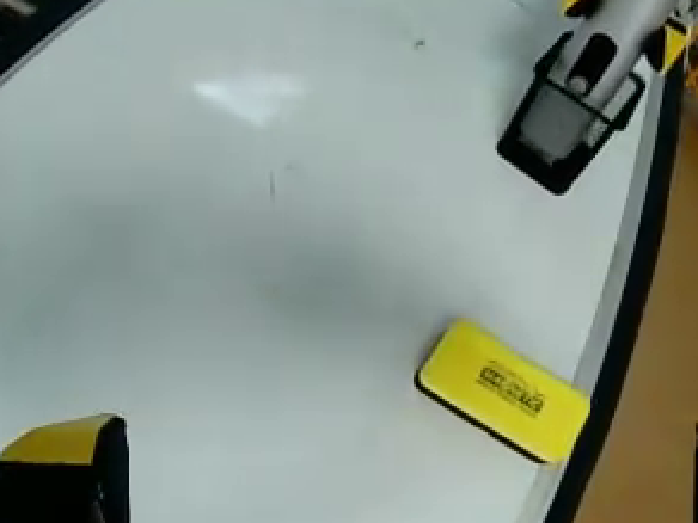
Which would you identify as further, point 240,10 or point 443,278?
point 240,10

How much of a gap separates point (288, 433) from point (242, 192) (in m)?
0.175

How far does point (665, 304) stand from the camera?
125.2 cm

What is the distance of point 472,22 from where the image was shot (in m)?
0.481

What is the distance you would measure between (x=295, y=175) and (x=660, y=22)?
0.925 ft

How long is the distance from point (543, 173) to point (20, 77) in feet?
1.632

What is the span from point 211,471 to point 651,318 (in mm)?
1328

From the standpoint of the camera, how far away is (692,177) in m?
1.475

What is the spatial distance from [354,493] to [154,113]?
1.072 ft

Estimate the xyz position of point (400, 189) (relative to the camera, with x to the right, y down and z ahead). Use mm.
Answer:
(39, -54, 380)

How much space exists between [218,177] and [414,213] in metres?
0.150

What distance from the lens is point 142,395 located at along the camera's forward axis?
0.296m

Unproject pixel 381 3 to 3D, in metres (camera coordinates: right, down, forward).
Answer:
(0.029, -0.269, 0.478)

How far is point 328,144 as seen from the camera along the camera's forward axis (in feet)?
1.283

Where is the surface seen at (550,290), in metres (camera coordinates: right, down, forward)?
(0.150, 0.024, 0.355)

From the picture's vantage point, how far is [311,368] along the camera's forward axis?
316mm

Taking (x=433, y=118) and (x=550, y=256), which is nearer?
(x=550, y=256)

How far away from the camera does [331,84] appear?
16.54 inches

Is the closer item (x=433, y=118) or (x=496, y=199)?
(x=496, y=199)

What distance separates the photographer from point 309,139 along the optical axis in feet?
1.286

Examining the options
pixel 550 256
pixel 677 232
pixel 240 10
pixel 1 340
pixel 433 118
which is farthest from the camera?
pixel 677 232

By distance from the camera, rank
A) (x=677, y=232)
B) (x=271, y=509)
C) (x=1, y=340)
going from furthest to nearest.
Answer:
(x=677, y=232) > (x=1, y=340) > (x=271, y=509)

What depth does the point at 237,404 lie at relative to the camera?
30.1cm
